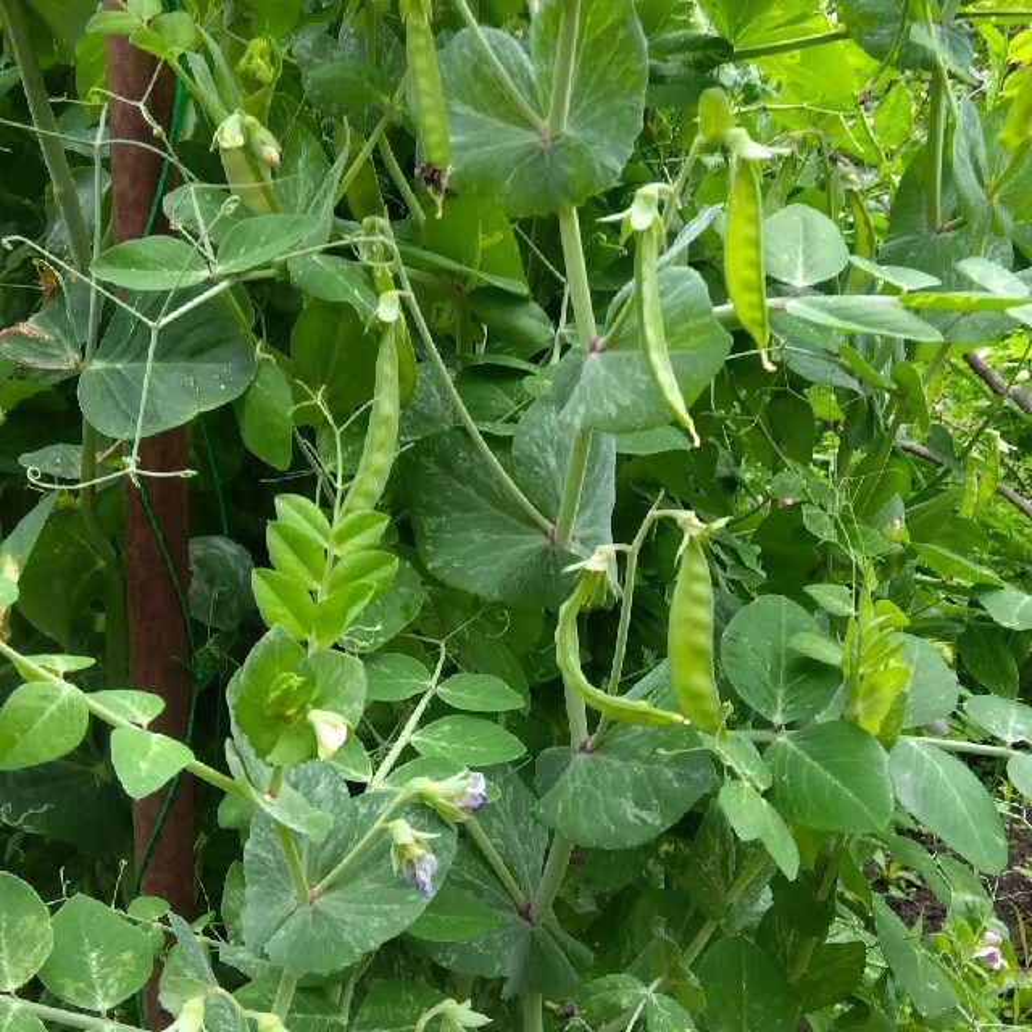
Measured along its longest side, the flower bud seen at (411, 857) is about 2.3 cm.
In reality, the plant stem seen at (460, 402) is 0.3 cm wide.
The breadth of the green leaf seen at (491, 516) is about 6.5 cm.
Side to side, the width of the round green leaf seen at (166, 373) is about 5.9 cm.
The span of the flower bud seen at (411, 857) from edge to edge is 1.5 cm.
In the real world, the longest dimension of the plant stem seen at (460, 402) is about 10.7 cm.
